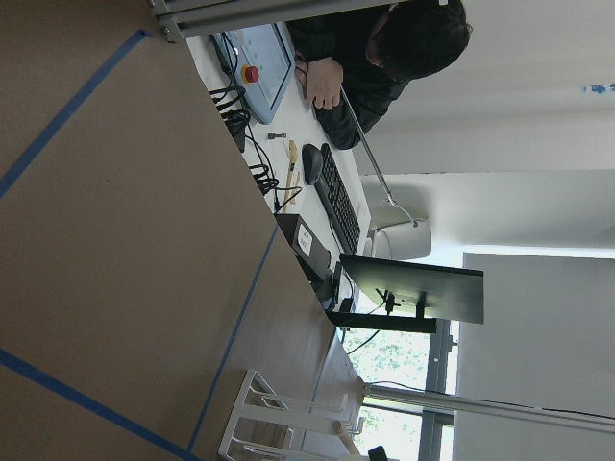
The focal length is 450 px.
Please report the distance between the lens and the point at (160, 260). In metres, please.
0.530
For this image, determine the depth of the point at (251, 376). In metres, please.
0.723
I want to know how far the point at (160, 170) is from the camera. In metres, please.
0.526
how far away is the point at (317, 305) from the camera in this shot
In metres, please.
1.005
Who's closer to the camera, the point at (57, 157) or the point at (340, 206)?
point at (57, 157)
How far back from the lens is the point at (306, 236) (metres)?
1.029
